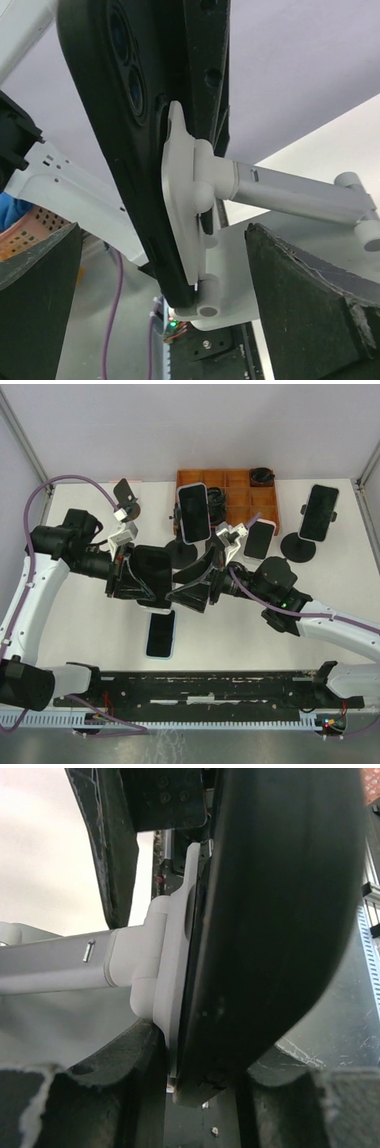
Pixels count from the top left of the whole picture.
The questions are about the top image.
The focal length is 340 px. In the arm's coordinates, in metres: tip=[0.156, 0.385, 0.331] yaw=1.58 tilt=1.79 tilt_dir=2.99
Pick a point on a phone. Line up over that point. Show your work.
Phone: pixel (126, 103)
Spot straight below the gripper: (201, 270)
Error right in the picture ≈ 0.025 m (as if seen from straight overhead; perspective puts the point's pixel left of the landing spot)
Error up in the picture ≈ -0.006 m (as if seen from straight overhead; perspective puts the point's pixel above the landing spot)
Picture right, in the arm's axes = (cos(yaw), sin(yaw)) = (cos(1.58), sin(1.58)) = (-0.009, 1.000)
Picture up, in the arm's axes = (-sin(yaw), cos(yaw)) = (-1.000, -0.009)
Move = error right × picture right + error up × picture up = 0.025 × (-0.009, 1.000) + (-0.006) × (-1.000, -0.009) = (0.006, 0.025) m
Goal = tip + move = (0.156, 0.385) + (0.006, 0.025) = (0.162, 0.410) m
Distance to move = √(0.006² + 0.025²) = 0.026 m
Lined up already (within 0.02 m)? 0.026 ≥ 0.02, so no
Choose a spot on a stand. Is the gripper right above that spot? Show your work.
Stand: pixel (284, 193)
Spot straight below the gripper: (201, 270)
Error right in the picture ≈ 0.051 m
Error up in the picture ≈ 0.011 m
Picture right, in the arm's axes = (cos(yaw), sin(yaw)) = (cos(1.58), sin(1.58)) = (-0.009, 1.000)
Picture up, in the arm's axes = (-sin(yaw), cos(yaw)) = (-1.000, -0.009)
Move = error right × picture right + error up × picture up = 0.051 × (-0.009, 1.000) + 0.011 × (-1.000, -0.009) = (-0.011, 0.051) m
Goal = tip + move = (0.156, 0.385) + (-0.011, 0.051) = (0.145, 0.436) m
Distance to move = √((-0.011)² + 0.051²) = 0.052 m
Lined up (within 0.02 m)? 0.052 ≥ 0.02, so no
